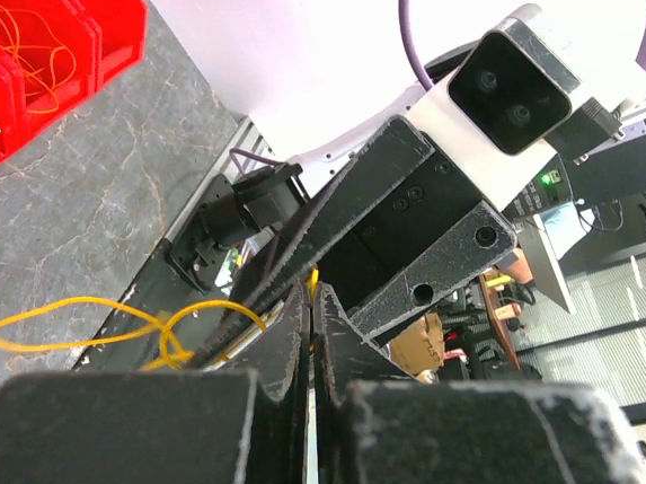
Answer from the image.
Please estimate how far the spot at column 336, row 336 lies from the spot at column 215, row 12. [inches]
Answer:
Roughly 28.9 in in a straight line.
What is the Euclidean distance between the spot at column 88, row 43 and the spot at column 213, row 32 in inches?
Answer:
Best guess: 13.9 in.
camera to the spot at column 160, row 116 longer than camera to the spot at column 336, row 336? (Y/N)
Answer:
Y.
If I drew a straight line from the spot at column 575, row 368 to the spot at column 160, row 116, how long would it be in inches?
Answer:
Roughly 146.6 in in a straight line.
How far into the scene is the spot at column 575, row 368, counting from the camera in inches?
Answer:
About 133.7 in.
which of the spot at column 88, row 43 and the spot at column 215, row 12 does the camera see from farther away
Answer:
The farther one is the spot at column 215, row 12.
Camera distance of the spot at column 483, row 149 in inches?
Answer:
Roughly 7.2 in from the viewpoint.
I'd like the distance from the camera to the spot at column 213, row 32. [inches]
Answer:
Estimated at 28.0 in.
